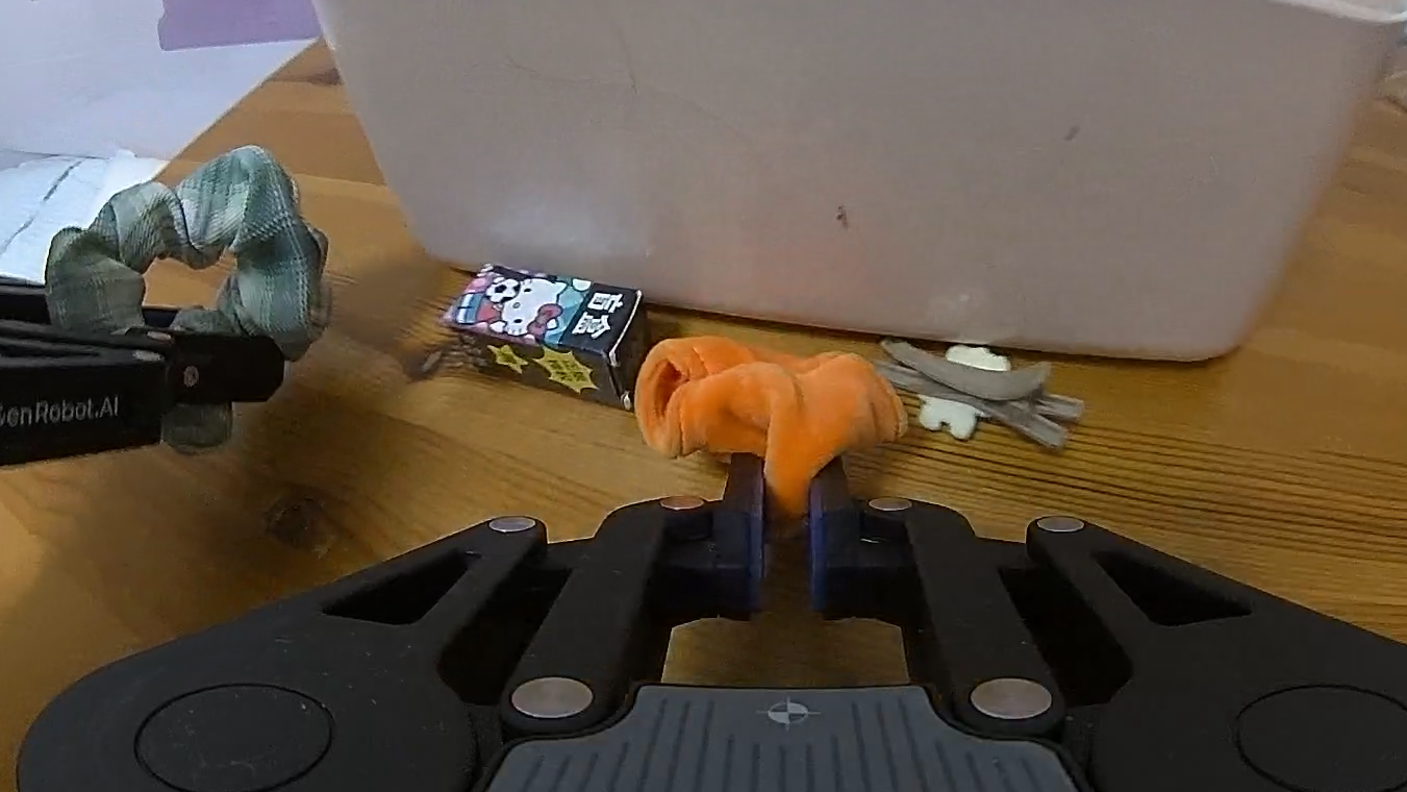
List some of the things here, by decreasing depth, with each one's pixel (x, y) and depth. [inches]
- gray hair clip: [1016, 399]; 7.6 in
- small black box: [585, 339]; 7.6 in

